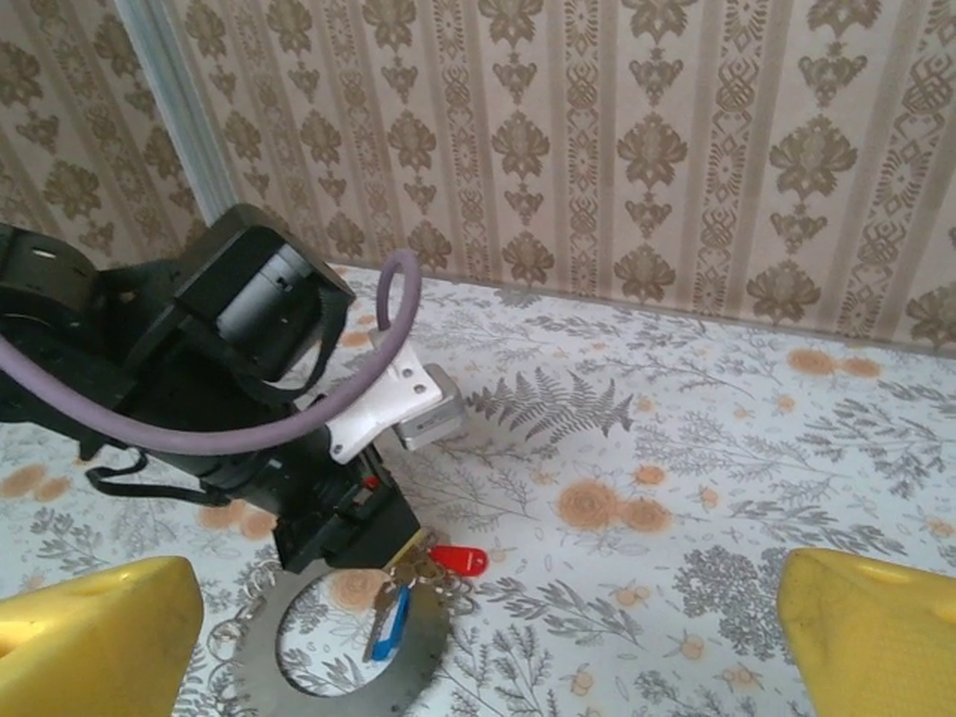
<question>gripper has to go right for the red key near [466, 560]? Yes or no?</question>
<answer>no</answer>
<question>If the hand keeps moving straight where it points, how far until the fingertips are level with the red key near [466, 560] in metres? Reply in plain English.</question>
<answer>0.238 metres.</answer>
